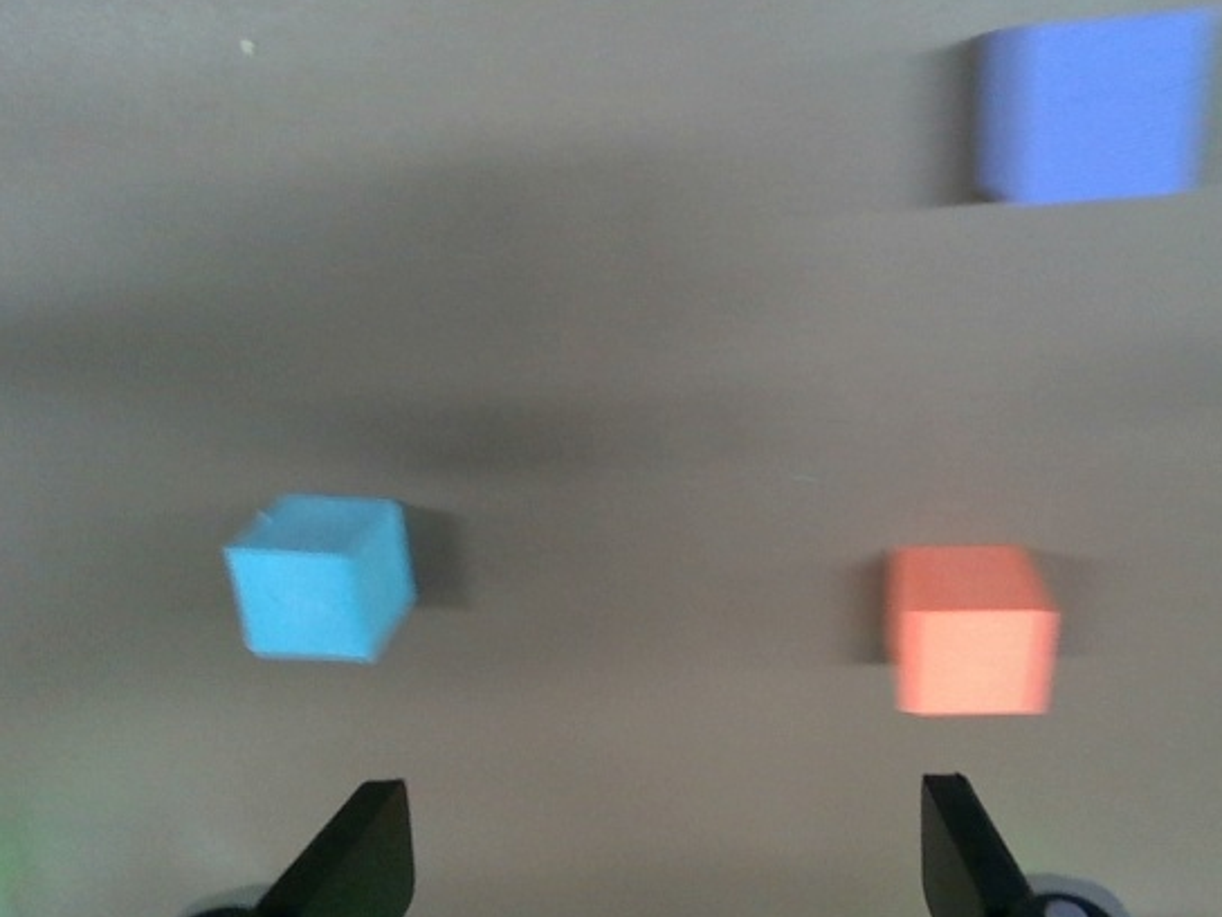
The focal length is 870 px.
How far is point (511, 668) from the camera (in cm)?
50.0
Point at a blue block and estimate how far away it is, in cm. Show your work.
Position in the image: (324, 574)
Opposite edges: (230, 578), (414, 578)
Span in pixels = 414 - 230 = 184 px
Physical span ≈ 8.9 cm
Distance from the camera = focal length * physical span / span in pixels = 870 * 8.9 / 184 = 42.1 cm
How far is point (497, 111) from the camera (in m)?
0.366
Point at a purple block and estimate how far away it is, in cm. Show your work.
Position in the image: (1095, 106)
Opposite edges: (975, 119), (1205, 100)
Span in pixels = sqrt((1205 - 975)^2 + (119 - 100)^2) = 231 px
Physical span ≈ 8.4 cm
Distance from the camera = focal length * physical span / span in pixels = 870 * 8.4 / 231 = 31.6 cm
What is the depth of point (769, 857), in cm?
55.5
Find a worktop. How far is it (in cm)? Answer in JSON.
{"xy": [562, 270], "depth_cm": 39.5}
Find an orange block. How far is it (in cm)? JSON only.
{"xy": [973, 625], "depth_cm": 40.5}
